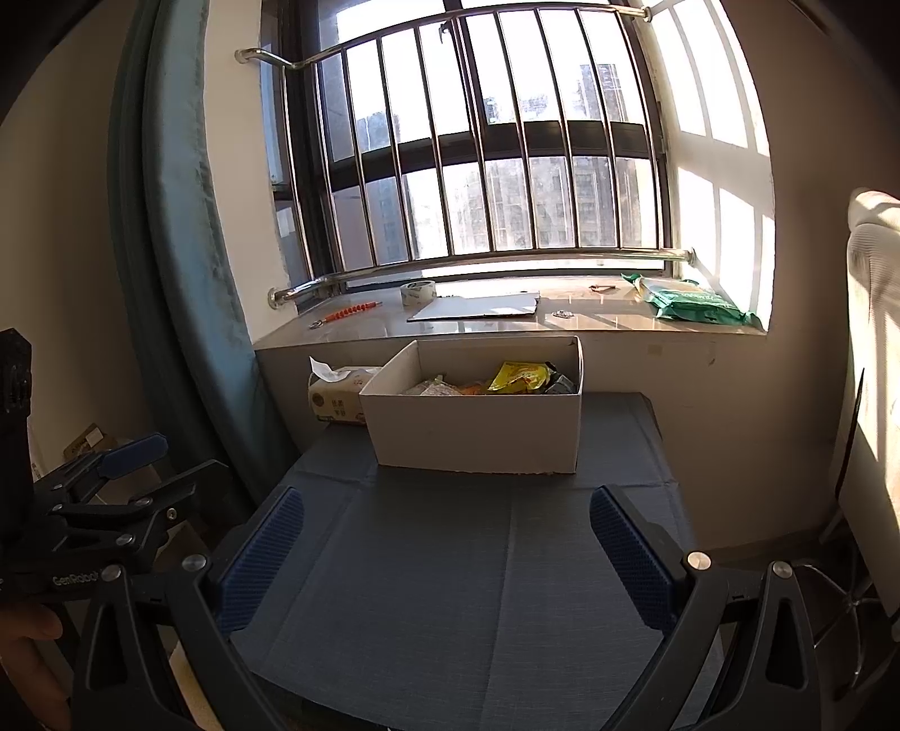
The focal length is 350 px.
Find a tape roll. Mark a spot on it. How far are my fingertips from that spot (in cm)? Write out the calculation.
Where the fingertips would meet: pixel (446, 484), depth ≈ 12.9 cm
Tape roll: pixel (417, 293), depth ≈ 88.6 cm
Forward = object depth - fingertip depth = 88.6 - 12.9 = 75.7 cm
Right of the fingertips ≈ -7.0 cm
Down from the fingertips ≈ -28.9 cm
Total distance = √(forward² + right² + down²) = √(75.7² + (-7.0)² + (-28.9)²) = 81.3 cm
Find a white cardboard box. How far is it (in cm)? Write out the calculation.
Location: (517, 435)
Opposite edges: (360, 399), (580, 405)
Size in the image = √((580 - 360)² + (405 - 399)²) = 220 px
Physical size ≈ 27.6 cm
Depth = focal length × physical size / size in the image = 350 × 27.6 / 220 = 43.9 cm
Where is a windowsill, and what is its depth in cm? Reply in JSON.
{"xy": [617, 310], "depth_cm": 64.6}
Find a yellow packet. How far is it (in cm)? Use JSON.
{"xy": [517, 377], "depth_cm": 51.0}
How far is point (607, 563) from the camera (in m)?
0.297
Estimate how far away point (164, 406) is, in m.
0.678
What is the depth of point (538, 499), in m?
0.400
